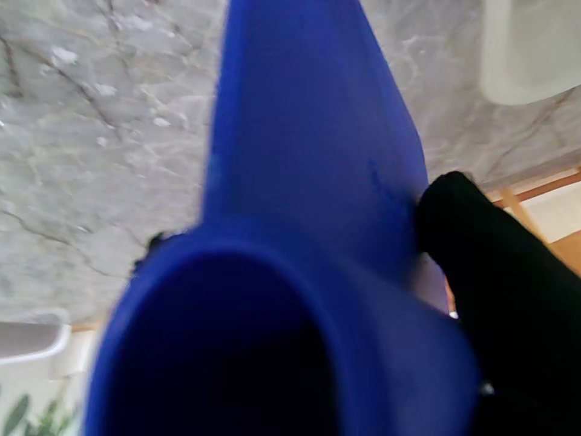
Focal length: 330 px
* **est. distance the surface at (50, 234) to the surface at (391, 21):** 29 cm
* **viewer distance to the surface at (561, 105):** 23 cm
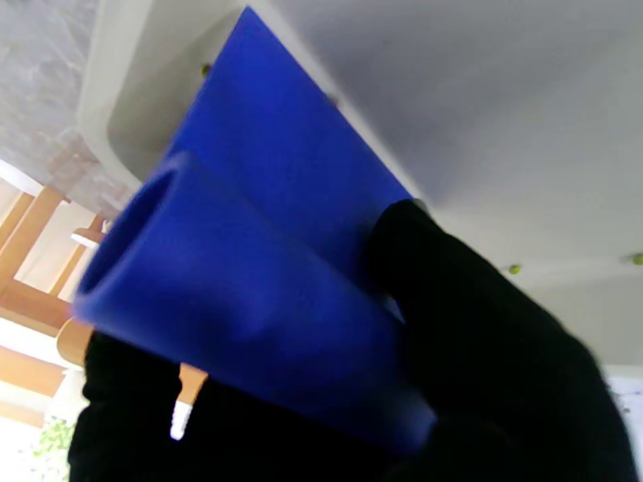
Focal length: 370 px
* **est. distance the surface at (628, 36) to the surface at (475, 28):** 3 cm
* **viewer distance to the surface at (639, 189):** 13 cm
